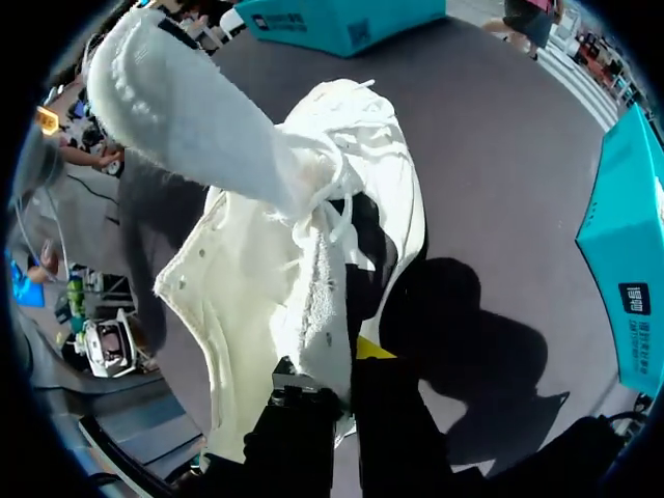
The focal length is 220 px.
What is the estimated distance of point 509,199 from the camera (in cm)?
17.8

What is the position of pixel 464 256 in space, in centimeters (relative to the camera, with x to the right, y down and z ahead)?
(11.1, 0.1, 18.6)

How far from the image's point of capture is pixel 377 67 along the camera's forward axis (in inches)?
8.98

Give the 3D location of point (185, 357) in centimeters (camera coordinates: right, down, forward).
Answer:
(-25.9, 16.4, 25.1)

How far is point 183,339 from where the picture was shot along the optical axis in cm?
25.4

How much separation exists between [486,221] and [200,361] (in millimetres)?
406

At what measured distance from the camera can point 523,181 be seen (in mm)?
175

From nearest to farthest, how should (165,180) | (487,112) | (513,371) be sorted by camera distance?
(513,371) → (487,112) → (165,180)

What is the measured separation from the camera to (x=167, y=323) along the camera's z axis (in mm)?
267

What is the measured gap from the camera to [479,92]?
0.19 meters

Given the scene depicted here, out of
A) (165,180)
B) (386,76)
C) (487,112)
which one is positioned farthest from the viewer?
(165,180)

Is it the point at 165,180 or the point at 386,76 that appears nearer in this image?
the point at 386,76

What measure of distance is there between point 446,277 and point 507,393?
161mm

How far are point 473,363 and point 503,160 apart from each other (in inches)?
8.68

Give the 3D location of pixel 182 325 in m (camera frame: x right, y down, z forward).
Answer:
(-0.256, 0.109, 0.256)

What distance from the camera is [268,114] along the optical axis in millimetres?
257

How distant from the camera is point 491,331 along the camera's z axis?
0.17 m

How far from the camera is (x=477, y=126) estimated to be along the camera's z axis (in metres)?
0.19

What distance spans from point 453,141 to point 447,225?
0.10 m

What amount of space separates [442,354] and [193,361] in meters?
0.34

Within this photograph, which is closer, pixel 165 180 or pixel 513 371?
pixel 513 371

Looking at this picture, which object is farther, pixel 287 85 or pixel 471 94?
pixel 287 85

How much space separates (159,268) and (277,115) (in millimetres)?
325
